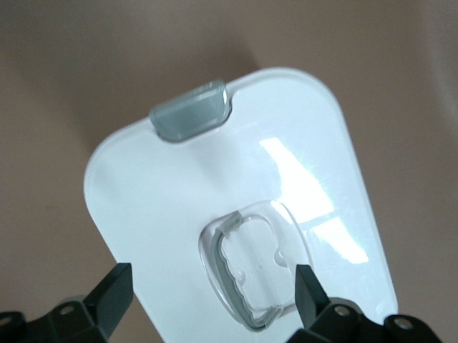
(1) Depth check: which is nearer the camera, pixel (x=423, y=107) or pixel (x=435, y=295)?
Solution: Pixel (x=423, y=107).
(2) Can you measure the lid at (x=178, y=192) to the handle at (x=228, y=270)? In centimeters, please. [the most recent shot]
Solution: 9.2 cm.
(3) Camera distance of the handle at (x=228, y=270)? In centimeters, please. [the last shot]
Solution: 27.0 cm.
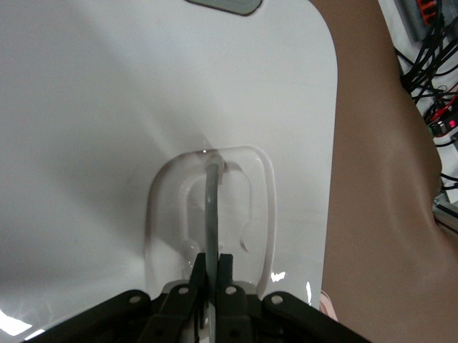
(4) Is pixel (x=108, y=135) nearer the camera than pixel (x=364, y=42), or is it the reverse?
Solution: Pixel (x=108, y=135).
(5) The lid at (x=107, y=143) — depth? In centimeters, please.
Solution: 16.1 cm.
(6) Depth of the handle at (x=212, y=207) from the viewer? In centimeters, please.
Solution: 15.6 cm.
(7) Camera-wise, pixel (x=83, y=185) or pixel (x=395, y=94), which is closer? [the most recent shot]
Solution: Pixel (x=83, y=185).
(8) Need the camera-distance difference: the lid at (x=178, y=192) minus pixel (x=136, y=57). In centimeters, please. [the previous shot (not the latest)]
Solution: -10.1 cm.
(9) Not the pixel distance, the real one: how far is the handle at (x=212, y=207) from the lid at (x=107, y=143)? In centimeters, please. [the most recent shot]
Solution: 7.2 cm.
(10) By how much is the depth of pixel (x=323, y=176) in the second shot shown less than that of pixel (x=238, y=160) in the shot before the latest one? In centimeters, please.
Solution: 4.2 cm.
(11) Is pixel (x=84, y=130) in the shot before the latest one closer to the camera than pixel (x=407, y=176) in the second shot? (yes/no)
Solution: Yes.
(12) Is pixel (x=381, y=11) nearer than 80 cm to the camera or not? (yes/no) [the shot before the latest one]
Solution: Yes.
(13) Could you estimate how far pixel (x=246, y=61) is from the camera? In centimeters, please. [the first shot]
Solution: 35.9 cm.
